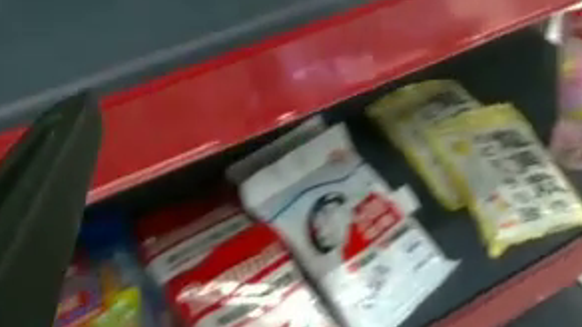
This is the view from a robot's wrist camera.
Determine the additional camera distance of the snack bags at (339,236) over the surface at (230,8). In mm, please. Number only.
341
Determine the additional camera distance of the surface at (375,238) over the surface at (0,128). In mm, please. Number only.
392
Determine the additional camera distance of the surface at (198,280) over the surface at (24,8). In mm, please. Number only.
301
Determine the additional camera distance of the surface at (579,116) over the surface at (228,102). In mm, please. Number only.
406
